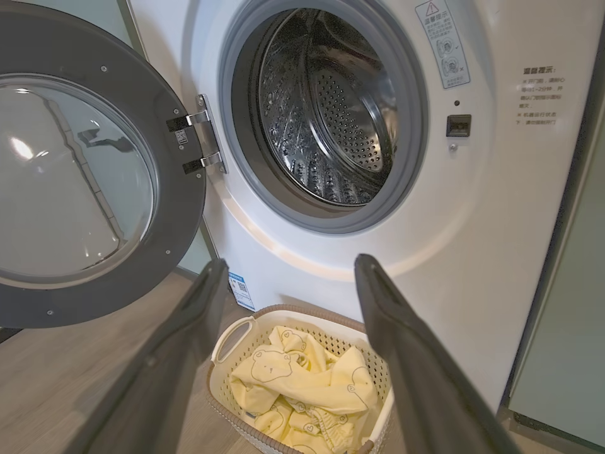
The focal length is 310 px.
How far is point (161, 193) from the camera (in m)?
0.539
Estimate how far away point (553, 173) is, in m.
0.274
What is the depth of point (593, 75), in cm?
22.5
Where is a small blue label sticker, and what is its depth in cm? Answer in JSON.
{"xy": [239, 289], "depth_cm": 81.3}
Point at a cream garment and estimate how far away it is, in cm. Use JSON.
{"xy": [303, 388], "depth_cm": 50.4}
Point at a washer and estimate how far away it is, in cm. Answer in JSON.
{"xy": [370, 136], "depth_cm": 75.7}
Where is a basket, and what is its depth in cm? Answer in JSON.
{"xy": [336, 331], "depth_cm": 59.3}
